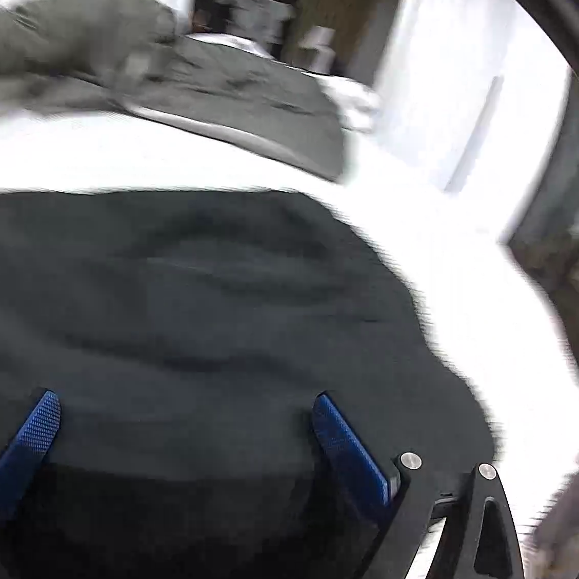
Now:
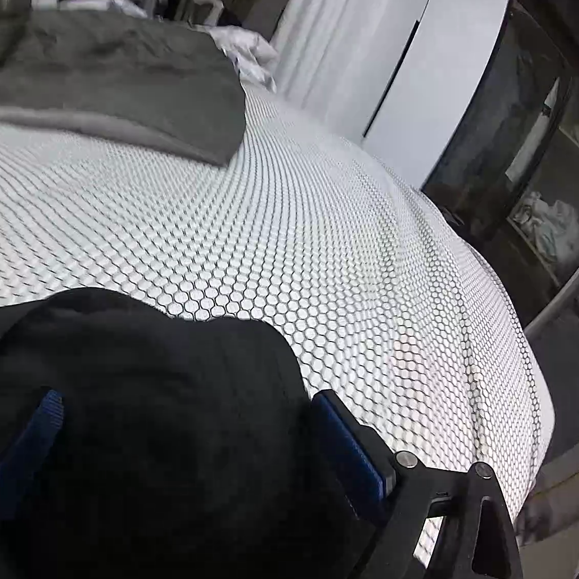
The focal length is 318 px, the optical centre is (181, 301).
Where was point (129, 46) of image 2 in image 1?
[257, 84]
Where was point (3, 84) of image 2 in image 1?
[161, 97]
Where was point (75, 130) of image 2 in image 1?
[225, 141]
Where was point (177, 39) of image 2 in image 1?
[292, 82]
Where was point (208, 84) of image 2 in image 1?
[320, 124]
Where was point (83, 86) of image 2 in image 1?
[230, 110]
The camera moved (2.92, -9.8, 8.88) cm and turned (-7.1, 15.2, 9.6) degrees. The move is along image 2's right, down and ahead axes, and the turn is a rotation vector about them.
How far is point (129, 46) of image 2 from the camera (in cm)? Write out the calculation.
In image 1: (257, 84)
Lens distortion: too large to triangulate
Depth ~ 44.7 cm
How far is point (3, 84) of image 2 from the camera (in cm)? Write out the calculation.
In image 1: (161, 97)
Lens distortion: too large to triangulate
Depth ~ 30.9 cm
